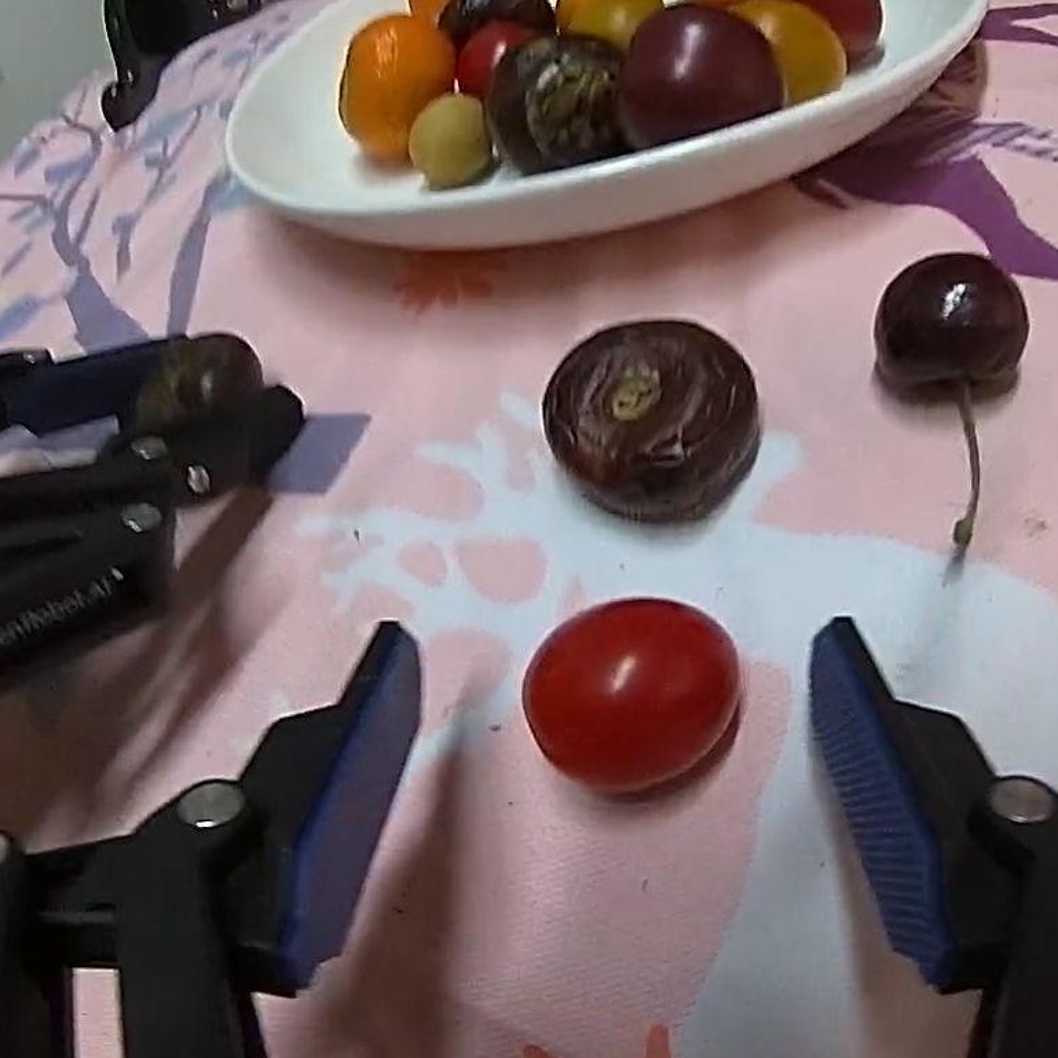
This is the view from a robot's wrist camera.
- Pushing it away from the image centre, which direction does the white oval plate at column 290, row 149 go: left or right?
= left
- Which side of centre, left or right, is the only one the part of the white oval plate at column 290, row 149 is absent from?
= right
